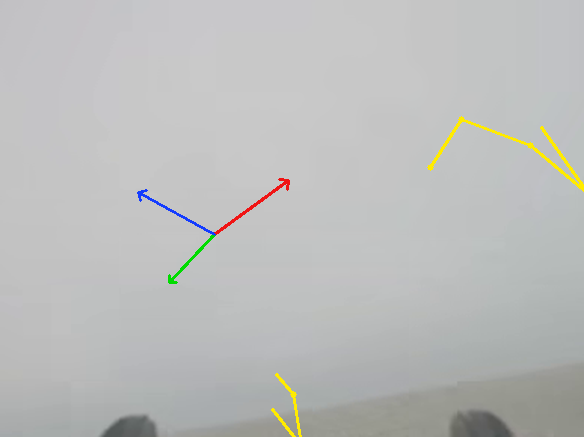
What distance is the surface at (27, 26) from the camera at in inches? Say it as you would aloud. Nineteen inches.
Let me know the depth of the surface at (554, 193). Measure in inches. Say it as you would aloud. Twenty-six inches.
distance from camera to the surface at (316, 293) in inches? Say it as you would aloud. Twenty-four inches.
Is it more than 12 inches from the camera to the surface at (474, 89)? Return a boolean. True
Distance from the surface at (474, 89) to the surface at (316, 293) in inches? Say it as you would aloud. Eight inches.
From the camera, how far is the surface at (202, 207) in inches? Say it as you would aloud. Twenty-two inches.
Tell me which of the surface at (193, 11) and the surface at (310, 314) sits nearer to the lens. The surface at (193, 11).
